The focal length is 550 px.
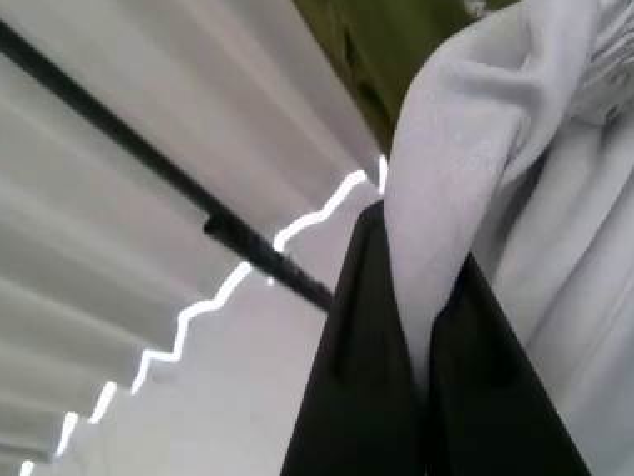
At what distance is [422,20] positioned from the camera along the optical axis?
636 mm

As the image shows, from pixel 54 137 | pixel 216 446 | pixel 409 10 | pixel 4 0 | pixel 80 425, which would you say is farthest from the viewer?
pixel 80 425

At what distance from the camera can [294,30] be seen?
4.095 feet

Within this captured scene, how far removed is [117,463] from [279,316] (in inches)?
24.54

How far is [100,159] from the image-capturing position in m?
1.264

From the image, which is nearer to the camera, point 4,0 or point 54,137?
point 4,0

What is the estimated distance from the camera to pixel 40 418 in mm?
1657

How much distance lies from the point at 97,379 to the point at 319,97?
1060 millimetres

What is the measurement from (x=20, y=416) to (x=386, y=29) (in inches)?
60.74

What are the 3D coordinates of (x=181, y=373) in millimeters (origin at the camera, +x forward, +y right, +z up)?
(1609, -392, -396)

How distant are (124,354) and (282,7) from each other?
1.087m

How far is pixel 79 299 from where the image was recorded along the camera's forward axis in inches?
57.69

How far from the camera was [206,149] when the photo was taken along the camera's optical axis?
1369 mm

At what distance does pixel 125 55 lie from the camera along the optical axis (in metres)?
1.156

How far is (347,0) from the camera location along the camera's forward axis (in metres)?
0.651

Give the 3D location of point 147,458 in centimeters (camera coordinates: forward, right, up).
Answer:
(151.6, -46.1, -60.6)

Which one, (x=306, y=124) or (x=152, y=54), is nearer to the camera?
(x=152, y=54)

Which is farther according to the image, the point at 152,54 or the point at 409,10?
the point at 152,54

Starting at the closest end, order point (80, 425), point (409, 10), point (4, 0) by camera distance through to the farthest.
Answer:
point (409, 10) < point (4, 0) < point (80, 425)

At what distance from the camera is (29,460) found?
1.704 metres

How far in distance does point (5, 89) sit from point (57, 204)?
291 mm

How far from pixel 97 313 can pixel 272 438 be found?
59.5 centimetres

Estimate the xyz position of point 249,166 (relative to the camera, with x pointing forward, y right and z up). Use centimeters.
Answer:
(144.8, -17.5, 18.9)
